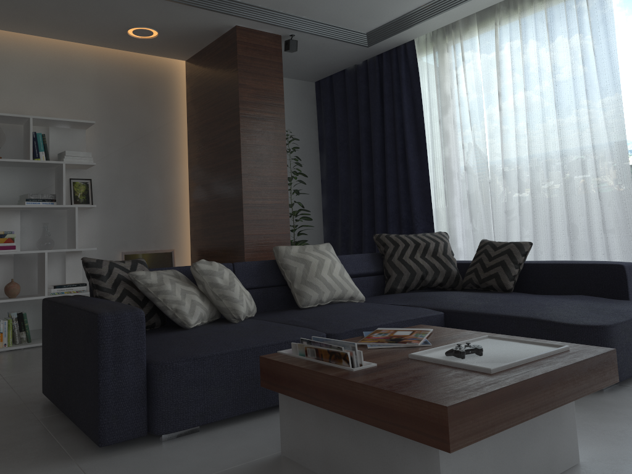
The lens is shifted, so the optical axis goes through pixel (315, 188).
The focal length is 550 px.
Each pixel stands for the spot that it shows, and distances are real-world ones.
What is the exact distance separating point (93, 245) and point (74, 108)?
1.23m

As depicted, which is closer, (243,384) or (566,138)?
(243,384)

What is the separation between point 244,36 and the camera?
182 inches

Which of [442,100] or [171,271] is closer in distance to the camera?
[171,271]

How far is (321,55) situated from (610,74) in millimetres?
2644

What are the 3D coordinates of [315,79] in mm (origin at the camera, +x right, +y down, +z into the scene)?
(-11, -1251, 6255)

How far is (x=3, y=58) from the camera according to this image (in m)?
4.55

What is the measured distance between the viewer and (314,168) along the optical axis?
246 inches

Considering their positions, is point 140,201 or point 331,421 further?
point 140,201

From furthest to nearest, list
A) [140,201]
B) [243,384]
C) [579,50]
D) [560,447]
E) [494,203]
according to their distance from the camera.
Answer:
1. [140,201]
2. [494,203]
3. [579,50]
4. [243,384]
5. [560,447]

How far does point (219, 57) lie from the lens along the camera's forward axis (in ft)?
15.8

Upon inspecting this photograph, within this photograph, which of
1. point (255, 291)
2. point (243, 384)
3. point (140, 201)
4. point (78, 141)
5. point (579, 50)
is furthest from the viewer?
point (140, 201)

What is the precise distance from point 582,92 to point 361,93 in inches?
90.2

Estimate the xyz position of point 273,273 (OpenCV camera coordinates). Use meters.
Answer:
(-0.27, 0.54, 3.43)

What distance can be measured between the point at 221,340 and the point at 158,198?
3178mm

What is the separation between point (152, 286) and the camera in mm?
2640

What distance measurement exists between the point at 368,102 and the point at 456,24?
125 centimetres

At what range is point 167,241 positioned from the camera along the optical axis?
5.24 m

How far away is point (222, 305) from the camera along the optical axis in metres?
2.79

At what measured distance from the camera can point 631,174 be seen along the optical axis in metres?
3.78

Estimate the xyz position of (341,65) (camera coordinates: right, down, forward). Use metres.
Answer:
(0.27, -1.31, 5.79)

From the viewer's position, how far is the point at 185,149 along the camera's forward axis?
5.45 metres

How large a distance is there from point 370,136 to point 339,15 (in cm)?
153
